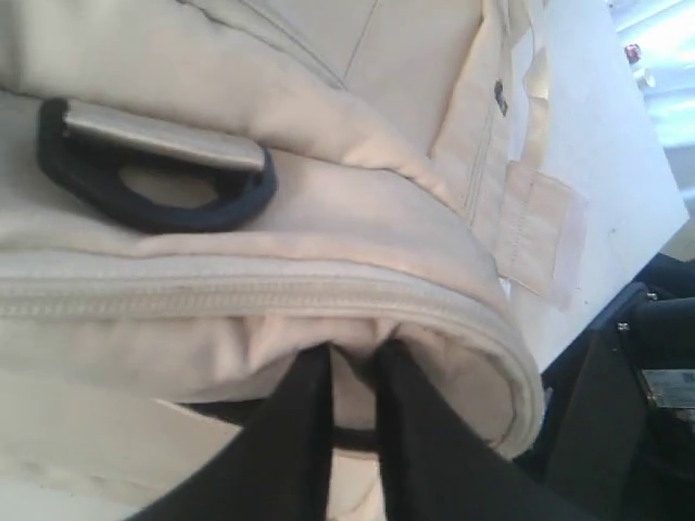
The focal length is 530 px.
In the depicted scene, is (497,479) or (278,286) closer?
(497,479)

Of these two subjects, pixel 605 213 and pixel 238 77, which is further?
pixel 605 213

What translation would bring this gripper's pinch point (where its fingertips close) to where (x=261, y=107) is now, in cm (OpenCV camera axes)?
(-2.3, -6.4, 1.5)

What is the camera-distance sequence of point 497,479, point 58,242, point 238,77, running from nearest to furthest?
point 497,479 → point 58,242 → point 238,77

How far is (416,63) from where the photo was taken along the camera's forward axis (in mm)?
313

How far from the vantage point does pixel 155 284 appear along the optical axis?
94 millimetres

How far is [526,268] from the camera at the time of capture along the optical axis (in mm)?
417

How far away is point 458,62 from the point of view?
33.5 centimetres

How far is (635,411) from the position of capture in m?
0.49

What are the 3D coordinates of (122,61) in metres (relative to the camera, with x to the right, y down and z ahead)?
(-0.051, -0.040, 0.122)

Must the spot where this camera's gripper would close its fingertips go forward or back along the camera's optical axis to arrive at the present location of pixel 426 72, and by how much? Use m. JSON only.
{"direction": "forward", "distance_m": 0.197}

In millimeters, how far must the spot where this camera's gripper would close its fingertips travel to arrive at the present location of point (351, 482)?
169

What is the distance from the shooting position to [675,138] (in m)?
2.01

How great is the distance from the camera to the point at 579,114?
57.4 cm

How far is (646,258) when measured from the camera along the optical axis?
587 millimetres

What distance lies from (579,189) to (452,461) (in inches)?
20.40

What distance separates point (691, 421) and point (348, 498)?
39.3 centimetres

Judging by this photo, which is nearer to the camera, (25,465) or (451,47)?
(25,465)

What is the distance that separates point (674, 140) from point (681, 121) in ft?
0.24

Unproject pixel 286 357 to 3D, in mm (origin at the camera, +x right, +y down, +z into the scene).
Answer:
(-12, 24, 107)

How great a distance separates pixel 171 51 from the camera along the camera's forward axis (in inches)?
4.92

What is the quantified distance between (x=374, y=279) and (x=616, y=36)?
0.73m

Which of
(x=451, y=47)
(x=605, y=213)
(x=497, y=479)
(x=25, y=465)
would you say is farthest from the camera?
(x=605, y=213)

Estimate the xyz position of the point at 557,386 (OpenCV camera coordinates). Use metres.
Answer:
(0.193, 0.137, 0.492)

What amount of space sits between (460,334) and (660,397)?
47.9cm

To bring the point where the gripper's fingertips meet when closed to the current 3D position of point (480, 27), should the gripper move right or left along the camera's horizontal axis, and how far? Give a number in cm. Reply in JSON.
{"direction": "right", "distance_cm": 8.6}

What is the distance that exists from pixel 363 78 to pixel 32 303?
0.747ft
